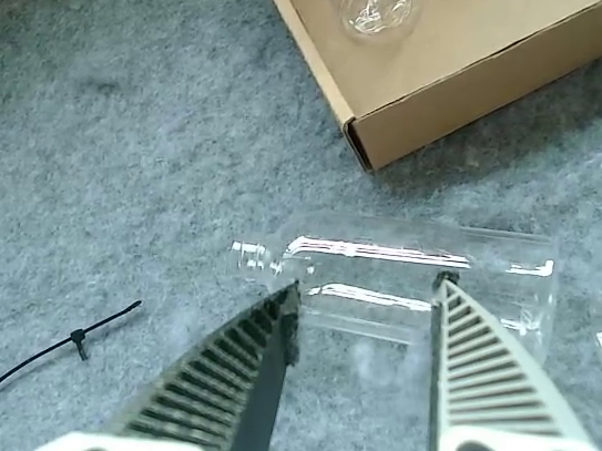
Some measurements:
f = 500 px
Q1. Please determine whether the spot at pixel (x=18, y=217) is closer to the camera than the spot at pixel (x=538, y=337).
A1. No.

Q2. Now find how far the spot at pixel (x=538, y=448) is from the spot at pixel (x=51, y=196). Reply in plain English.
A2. distance from the spot at pixel (x=51, y=196) to the spot at pixel (x=538, y=448) is roughly 259mm

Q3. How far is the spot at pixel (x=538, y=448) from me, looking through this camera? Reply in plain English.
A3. The estimated depth of the spot at pixel (x=538, y=448) from the camera is 72mm.

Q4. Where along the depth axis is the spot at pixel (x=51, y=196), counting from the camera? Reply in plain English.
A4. Relative to the camera, the spot at pixel (x=51, y=196) sits at a depth of 266mm.

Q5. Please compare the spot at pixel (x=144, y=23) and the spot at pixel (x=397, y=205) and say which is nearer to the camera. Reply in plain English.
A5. When the spot at pixel (x=144, y=23) and the spot at pixel (x=397, y=205) are compared by distance to the camera, the closer is the spot at pixel (x=397, y=205).

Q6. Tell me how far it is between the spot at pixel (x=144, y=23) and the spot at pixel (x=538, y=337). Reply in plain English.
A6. A string stretched from the spot at pixel (x=144, y=23) to the spot at pixel (x=538, y=337) would measure 254mm.

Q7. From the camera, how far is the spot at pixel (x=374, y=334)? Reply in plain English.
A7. In camera coordinates, the spot at pixel (x=374, y=334) has a depth of 189mm.

